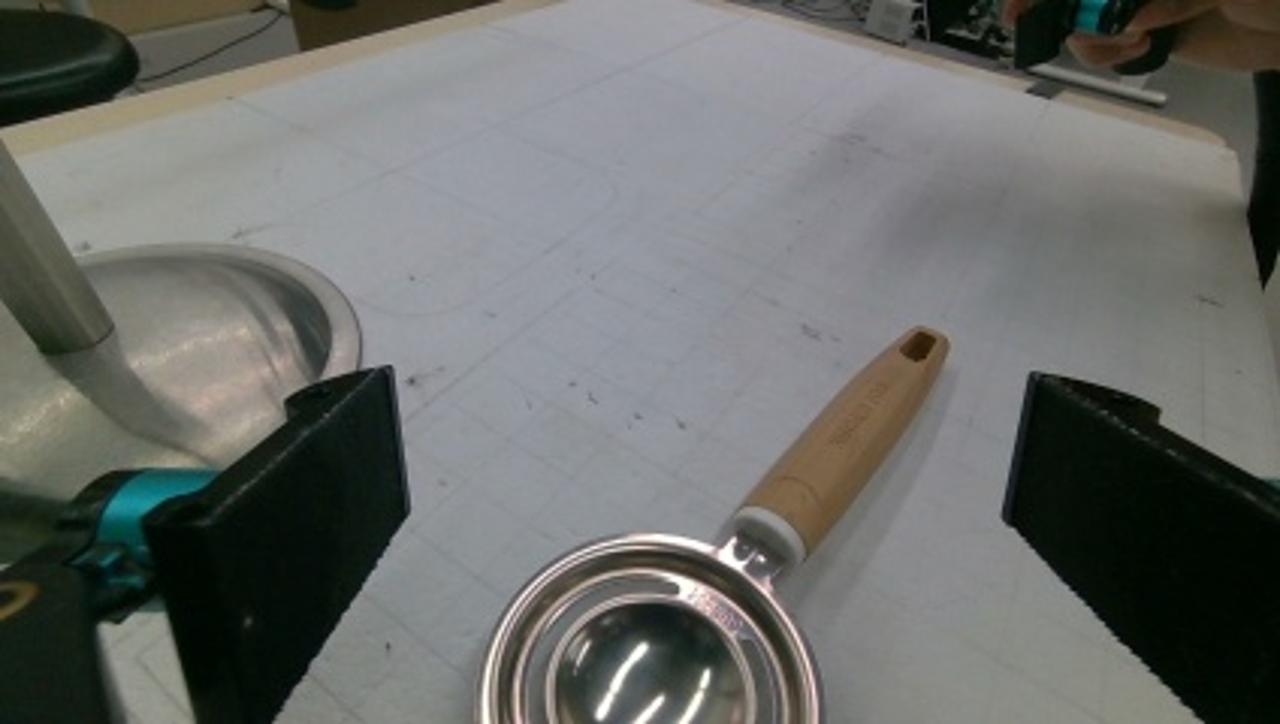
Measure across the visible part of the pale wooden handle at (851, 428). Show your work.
Real size ≈ 2.3 cm
Edge pixels: (826, 407), (886, 457)
Apparent size = sqrt((886 - 826)^2 + (457 - 407)^2) = 78 px
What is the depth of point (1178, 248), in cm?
33.6
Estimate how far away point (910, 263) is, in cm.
29.9
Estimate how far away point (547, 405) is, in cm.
21.4
